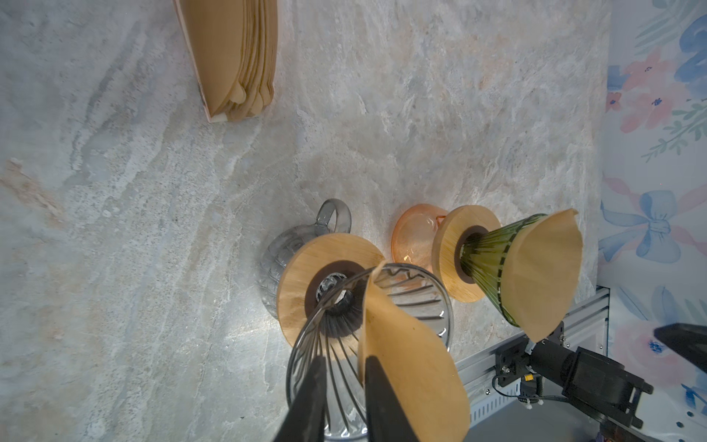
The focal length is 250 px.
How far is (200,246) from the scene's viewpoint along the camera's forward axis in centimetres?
25.5

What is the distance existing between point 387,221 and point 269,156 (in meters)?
0.170

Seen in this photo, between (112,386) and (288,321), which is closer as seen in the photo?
(288,321)

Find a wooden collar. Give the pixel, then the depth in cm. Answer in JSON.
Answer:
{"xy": [306, 275], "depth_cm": 18.9}

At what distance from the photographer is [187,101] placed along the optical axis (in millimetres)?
240

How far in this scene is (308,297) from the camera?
0.627 ft

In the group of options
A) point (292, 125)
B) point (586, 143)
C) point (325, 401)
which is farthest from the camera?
point (586, 143)

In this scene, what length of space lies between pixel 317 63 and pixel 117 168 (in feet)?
0.733

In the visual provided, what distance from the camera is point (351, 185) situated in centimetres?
31.6

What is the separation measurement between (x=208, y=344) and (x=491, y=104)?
1.660 ft

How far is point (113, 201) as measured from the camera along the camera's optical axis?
0.224 m

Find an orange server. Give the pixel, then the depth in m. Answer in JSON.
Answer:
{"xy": [413, 237], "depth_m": 0.345}

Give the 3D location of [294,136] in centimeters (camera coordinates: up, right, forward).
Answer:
(9.6, -6.1, 28.2)

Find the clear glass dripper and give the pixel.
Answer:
(417,295)

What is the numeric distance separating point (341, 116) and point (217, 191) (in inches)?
6.42

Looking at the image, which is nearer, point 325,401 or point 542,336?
point 325,401

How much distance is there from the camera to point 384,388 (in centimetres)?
7.5

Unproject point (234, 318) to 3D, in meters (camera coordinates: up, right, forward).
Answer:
(-0.095, -0.125, 0.273)

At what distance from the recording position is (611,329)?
2.046 ft

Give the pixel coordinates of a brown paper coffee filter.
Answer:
(405, 359)

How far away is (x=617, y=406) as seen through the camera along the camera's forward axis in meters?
0.352

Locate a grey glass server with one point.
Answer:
(275, 256)
